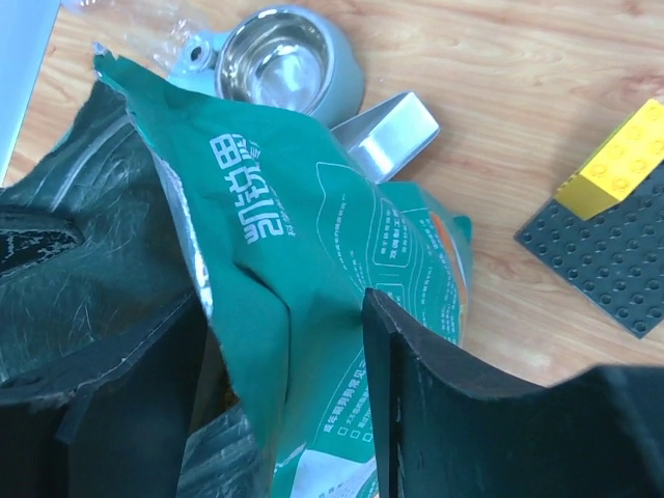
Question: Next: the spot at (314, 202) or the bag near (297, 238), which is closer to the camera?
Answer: bag near (297, 238)

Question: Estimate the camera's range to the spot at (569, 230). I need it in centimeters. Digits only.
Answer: 40.8

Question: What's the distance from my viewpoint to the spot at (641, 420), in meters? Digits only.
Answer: 0.033

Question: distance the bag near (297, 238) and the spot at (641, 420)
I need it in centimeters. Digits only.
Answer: 10.1

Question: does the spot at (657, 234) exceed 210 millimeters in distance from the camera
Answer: Yes

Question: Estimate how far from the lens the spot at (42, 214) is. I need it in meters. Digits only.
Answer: 0.131

